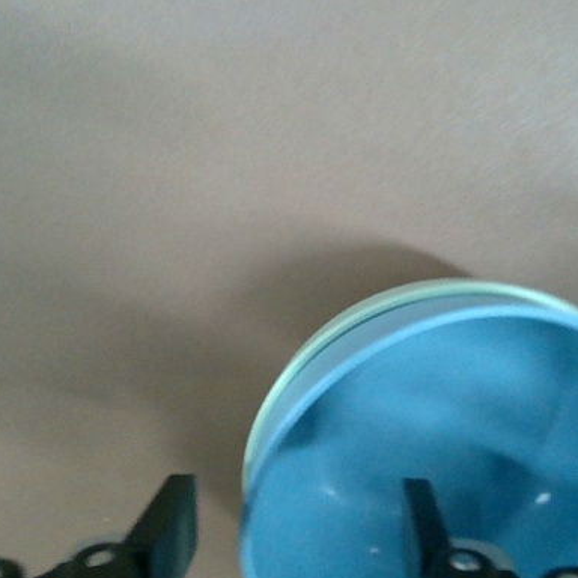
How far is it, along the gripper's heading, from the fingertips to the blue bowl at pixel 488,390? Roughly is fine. 4 centimeters
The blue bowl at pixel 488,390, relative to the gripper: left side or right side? right
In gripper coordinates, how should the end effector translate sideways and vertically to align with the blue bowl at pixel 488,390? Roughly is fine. right 6 centimeters; up 3 centimeters
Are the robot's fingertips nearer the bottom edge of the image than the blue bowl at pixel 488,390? yes
